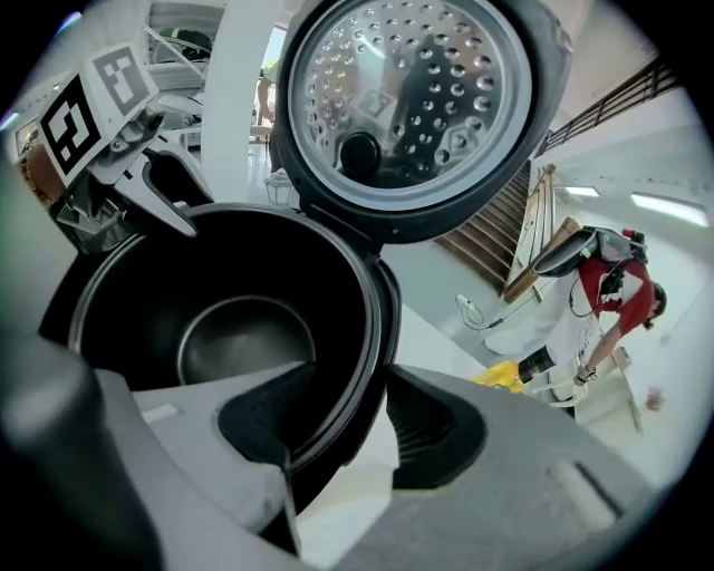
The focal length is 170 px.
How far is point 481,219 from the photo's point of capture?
2148 mm

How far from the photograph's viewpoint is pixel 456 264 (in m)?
1.95

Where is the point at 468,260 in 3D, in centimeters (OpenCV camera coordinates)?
(154.2, -27.6, 199.8)

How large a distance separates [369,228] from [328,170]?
84mm

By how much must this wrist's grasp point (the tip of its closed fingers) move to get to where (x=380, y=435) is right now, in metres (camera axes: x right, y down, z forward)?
(0.051, 0.190, 0.101)

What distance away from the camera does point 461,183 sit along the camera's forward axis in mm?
105

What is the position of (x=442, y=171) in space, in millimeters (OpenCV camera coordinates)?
(72, -89, 113)

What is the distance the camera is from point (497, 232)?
2061 mm

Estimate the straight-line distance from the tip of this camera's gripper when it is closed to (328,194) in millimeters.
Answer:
169

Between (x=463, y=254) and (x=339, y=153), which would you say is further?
(x=463, y=254)

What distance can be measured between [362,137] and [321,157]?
0.06 metres

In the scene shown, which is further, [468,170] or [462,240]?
[462,240]

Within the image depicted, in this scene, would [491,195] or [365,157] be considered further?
[365,157]

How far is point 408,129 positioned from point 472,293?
6.626ft

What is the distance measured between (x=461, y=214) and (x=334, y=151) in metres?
0.14

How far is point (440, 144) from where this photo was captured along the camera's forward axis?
102mm

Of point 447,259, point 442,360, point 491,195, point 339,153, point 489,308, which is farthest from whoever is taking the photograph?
point 447,259

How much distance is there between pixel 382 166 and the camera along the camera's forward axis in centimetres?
14.0

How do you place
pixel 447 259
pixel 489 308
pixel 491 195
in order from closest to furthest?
pixel 491 195
pixel 489 308
pixel 447 259

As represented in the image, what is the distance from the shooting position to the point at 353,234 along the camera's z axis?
18.6cm

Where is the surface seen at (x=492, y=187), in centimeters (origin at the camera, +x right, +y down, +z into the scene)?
(9.8, -6.5, 8.9)

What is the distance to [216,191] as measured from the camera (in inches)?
32.04

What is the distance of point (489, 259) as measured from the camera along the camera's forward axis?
196.2 cm

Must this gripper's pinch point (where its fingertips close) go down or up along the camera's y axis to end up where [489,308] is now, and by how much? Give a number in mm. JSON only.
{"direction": "down", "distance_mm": 250}

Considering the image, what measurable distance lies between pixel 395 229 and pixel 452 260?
224.2 cm

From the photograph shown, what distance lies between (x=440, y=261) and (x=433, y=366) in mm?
1853

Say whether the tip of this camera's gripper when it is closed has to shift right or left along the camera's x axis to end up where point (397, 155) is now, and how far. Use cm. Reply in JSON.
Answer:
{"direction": "right", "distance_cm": 4.7}
